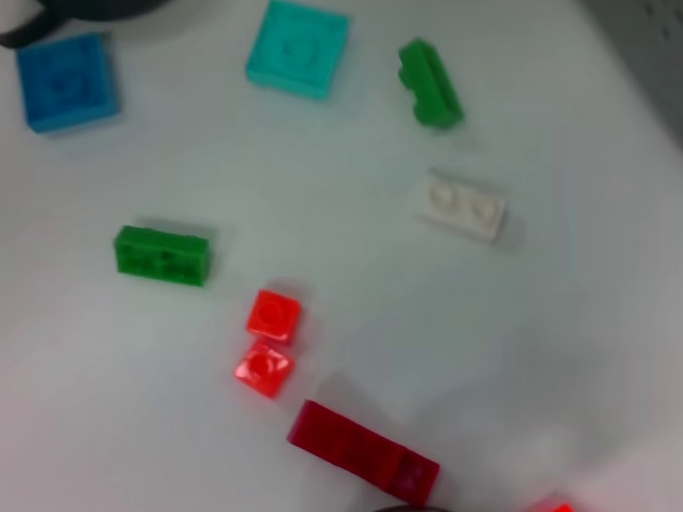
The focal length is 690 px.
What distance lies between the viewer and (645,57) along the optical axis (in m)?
0.25

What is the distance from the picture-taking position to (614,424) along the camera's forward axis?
0.24 metres

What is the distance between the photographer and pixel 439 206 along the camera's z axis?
0.851 ft

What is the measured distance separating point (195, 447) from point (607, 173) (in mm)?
183

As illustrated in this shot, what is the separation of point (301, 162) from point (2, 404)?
141mm

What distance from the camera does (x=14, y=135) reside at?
0.28 metres

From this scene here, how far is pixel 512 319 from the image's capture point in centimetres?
25.3

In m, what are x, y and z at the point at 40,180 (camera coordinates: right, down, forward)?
(-0.117, -0.029, 0.273)

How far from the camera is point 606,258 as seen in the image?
0.26 m

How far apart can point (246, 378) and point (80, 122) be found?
12.2 cm

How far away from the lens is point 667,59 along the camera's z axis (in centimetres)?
24.0

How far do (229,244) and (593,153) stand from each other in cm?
14.4

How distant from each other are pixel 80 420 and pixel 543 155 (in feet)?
0.65

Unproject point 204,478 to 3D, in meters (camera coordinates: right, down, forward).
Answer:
(-0.048, 0.078, 0.243)

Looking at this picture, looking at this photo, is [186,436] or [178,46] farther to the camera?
[178,46]

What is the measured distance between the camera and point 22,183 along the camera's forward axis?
273 mm

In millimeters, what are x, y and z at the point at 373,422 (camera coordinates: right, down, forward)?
(11, 59, 245)

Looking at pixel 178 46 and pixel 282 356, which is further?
pixel 178 46

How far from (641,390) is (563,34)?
0.466 ft

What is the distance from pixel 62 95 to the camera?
274 mm

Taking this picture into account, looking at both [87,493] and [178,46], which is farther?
[178,46]
